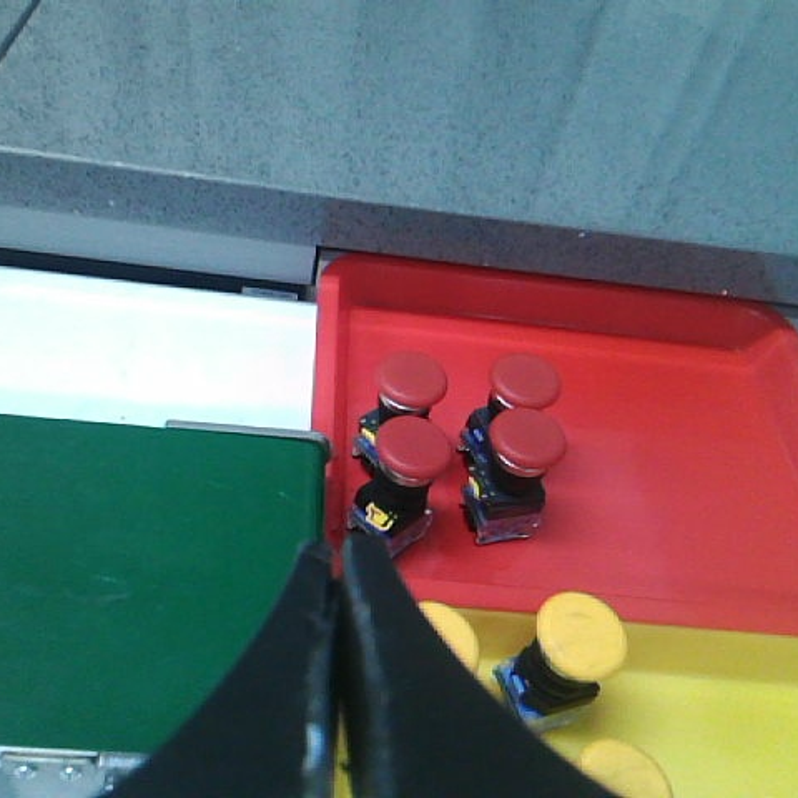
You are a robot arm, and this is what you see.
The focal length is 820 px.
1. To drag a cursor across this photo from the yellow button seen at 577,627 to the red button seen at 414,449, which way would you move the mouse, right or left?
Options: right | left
left
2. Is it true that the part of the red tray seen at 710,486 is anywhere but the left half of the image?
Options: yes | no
yes
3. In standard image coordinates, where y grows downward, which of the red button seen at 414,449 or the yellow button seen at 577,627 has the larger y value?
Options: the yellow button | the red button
the yellow button
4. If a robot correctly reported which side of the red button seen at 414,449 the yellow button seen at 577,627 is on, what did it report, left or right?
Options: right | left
right
